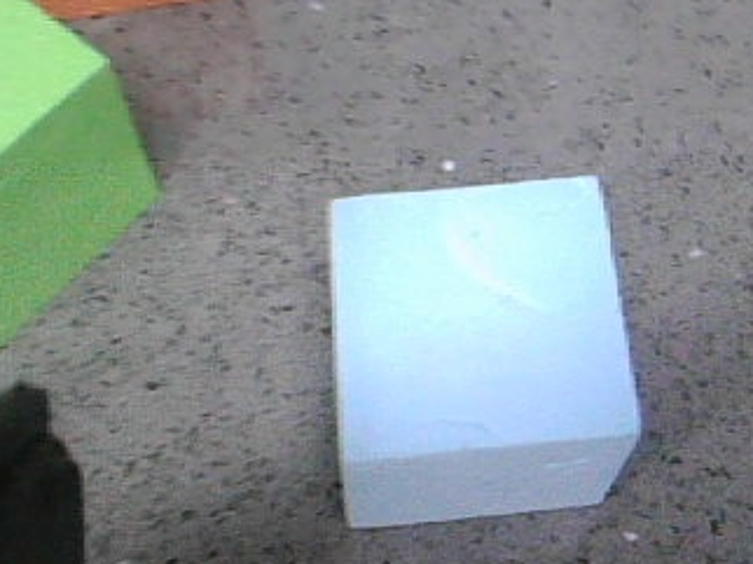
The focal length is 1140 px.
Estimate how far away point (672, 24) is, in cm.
34.8
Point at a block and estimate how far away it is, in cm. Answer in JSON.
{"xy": [482, 361], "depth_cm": 23.3}
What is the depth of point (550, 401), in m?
0.229
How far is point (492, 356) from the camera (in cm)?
23.3
